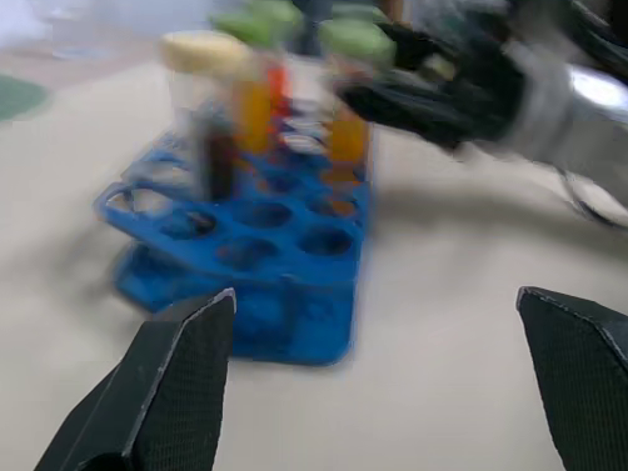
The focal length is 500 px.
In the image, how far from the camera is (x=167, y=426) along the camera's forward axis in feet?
0.219

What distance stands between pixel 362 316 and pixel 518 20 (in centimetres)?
18.2

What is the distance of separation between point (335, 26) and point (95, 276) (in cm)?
19.3

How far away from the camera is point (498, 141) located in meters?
0.303

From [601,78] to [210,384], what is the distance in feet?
0.972

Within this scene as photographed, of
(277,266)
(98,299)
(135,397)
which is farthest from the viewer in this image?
(98,299)

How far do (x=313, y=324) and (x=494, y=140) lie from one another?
16.2 cm

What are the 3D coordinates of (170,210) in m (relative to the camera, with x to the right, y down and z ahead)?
(-0.071, -0.012, 0.250)

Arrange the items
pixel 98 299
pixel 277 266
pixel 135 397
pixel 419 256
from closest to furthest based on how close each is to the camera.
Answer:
pixel 135 397 → pixel 277 266 → pixel 98 299 → pixel 419 256

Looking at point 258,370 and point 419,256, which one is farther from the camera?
point 419,256

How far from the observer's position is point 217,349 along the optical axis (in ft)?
0.298

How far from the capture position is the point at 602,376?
6.9 cm

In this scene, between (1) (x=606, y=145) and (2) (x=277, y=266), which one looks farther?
(1) (x=606, y=145)

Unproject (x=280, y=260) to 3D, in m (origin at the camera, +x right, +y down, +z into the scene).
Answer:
(-0.014, 0.011, 0.219)

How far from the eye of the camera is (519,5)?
0.266m

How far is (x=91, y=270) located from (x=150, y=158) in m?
0.075

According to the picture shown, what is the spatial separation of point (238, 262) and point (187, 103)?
0.255 feet

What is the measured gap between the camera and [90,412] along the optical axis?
6.4 cm

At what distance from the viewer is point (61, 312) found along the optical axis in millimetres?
247

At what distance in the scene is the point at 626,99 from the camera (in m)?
0.283

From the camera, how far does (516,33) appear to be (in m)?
0.273

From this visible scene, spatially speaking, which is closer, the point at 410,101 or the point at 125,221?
the point at 125,221

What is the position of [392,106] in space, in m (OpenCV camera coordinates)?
(0.045, -0.073, 0.285)
